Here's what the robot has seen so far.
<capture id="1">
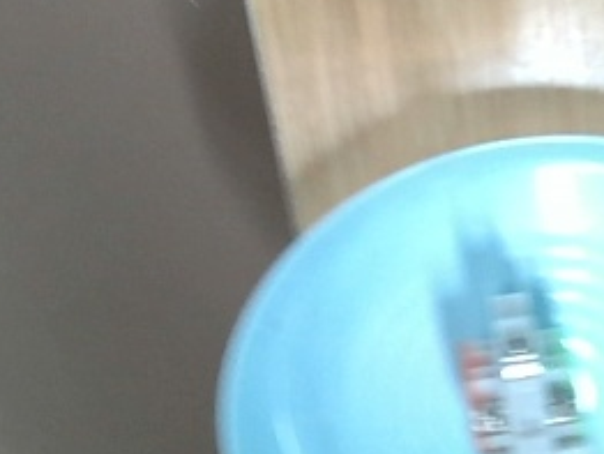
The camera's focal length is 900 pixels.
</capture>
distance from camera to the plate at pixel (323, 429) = 11.2 inches.
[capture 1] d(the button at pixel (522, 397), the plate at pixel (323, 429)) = 2.9 inches.
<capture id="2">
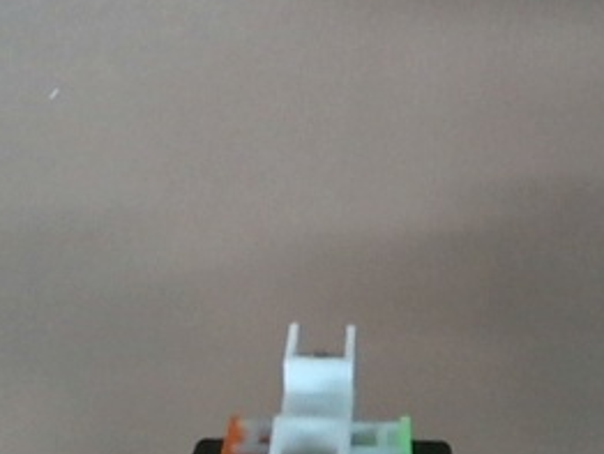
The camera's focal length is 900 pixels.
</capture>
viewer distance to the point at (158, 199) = 10.0 inches.
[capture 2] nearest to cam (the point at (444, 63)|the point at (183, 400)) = The point at (444, 63).
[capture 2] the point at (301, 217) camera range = 10.0 inches.
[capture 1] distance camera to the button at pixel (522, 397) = 9.2 inches.
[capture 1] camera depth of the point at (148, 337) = 18.4 inches.
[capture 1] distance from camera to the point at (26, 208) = 17.4 inches.
